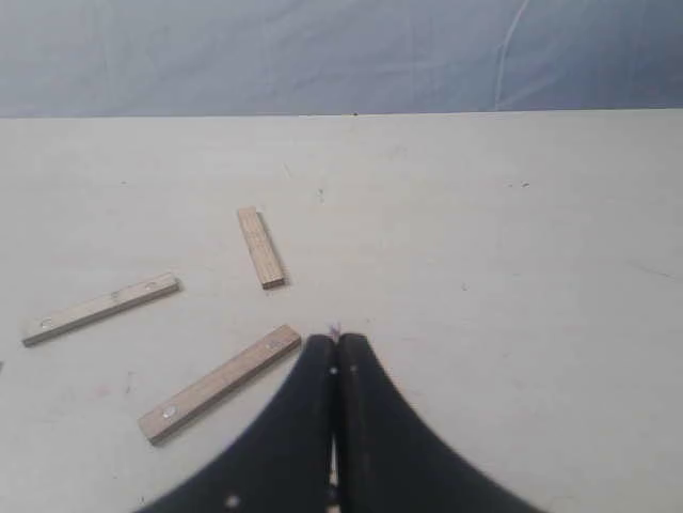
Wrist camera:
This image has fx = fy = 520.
the depth at the surface at (597, 267)? (in millimetres)
411

How far back from the lens is the surface at (621, 361)? (in millimetres)
337

Please report the distance between the lens and the surface at (209, 366). (in millimetres)
350

How far from the camera would you say the surface at (163, 441) is? (in millimetres)
306

Find which of the surface at (143, 22) and the surface at (143, 151) lies farther from the camera.
surface at (143, 22)

distance from camera to the surface at (491, 148)? (in millimetres)
577

